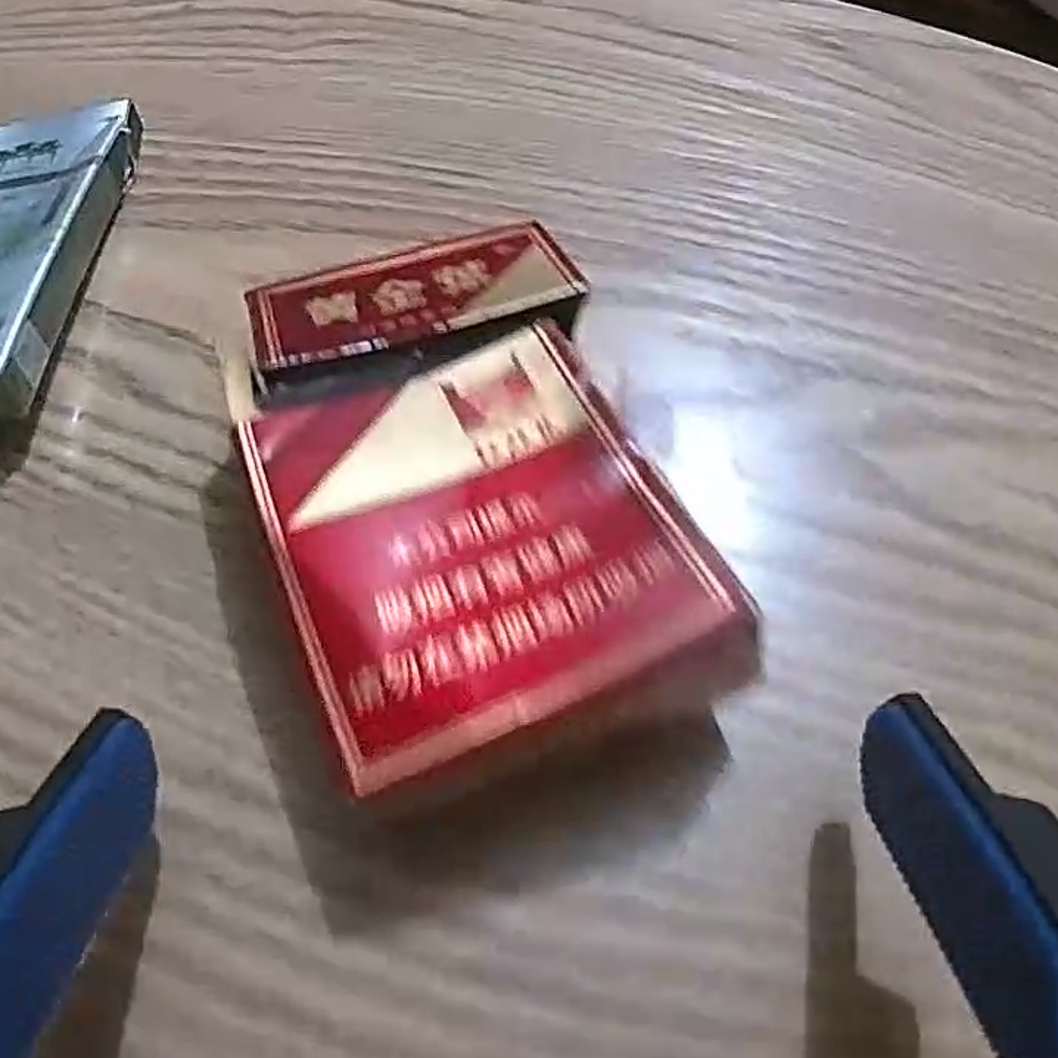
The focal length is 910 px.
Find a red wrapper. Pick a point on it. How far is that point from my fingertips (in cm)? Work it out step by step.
Where the fingertips would meet: pixel (519, 715), depth ≈ 12.9 cm
Red wrapper: pixel (495, 582), depth ≈ 11.3 cm
Ahead = object depth − fingertip depth = 11.3 − 12.9 = -1.6 cm
Right of the fingertips ≈ -0.3 cm
Down from the fingertips ≈ -2.2 cm
Total distance = √(ahead² + right² + down²) = √((-1.6)² + (-0.3)² + (-2.2)²) = 2.7 cm
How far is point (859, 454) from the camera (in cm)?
15.8
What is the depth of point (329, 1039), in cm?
10.1
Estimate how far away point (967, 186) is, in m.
0.210
